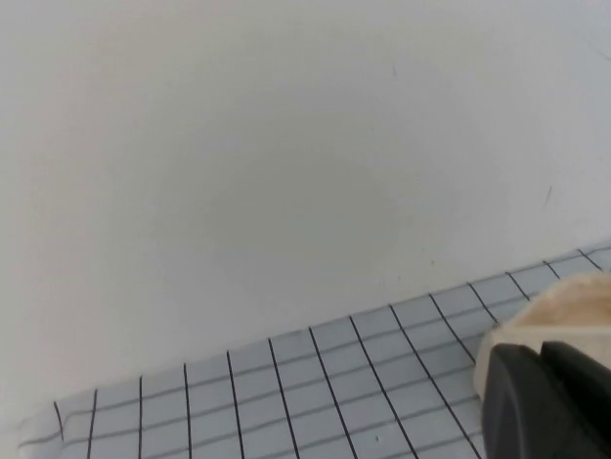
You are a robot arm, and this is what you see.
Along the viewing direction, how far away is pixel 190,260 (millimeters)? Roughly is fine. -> 617 millimeters
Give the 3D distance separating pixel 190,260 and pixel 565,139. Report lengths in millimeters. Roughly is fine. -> 427 millimeters
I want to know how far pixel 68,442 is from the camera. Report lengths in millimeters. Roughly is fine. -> 605 millimeters
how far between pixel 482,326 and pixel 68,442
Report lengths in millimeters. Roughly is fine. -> 449 millimeters
